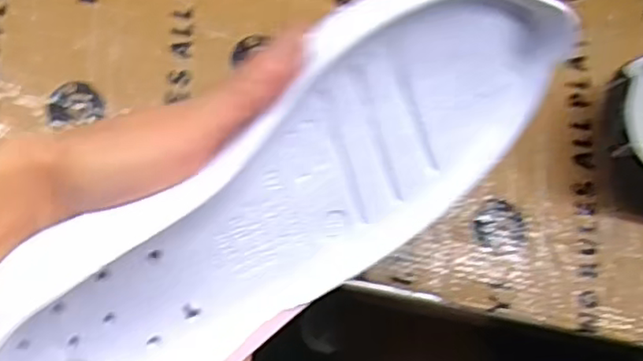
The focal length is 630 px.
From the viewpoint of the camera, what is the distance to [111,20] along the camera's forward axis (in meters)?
0.36

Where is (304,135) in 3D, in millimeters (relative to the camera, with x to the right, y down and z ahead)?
(-8, -17, 259)

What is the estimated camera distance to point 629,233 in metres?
0.42

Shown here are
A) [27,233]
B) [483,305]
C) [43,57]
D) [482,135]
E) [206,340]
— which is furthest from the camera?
[483,305]

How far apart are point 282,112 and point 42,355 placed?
0.13m

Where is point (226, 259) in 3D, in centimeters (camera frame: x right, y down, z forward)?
(-3.9, 3.3, 25.4)

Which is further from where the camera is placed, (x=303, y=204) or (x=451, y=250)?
(x=451, y=250)

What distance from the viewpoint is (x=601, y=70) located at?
0.43m

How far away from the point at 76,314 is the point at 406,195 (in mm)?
152

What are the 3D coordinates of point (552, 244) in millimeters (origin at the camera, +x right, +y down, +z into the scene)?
(133, 40, 400)

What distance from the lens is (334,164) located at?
0.27m

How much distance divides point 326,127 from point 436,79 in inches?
1.97

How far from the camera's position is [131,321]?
24.4cm

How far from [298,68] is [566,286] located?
9.57 inches

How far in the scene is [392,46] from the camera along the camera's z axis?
261 millimetres

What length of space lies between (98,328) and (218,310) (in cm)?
5.1

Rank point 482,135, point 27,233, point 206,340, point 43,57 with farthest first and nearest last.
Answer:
point 43,57 → point 482,135 → point 206,340 → point 27,233

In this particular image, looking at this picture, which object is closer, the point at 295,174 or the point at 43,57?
the point at 295,174

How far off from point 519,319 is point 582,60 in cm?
16.6

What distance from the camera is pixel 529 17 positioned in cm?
27.4

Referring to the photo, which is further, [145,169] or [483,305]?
[483,305]

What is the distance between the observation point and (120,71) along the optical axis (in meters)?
0.35

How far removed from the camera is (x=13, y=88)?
33.3 cm
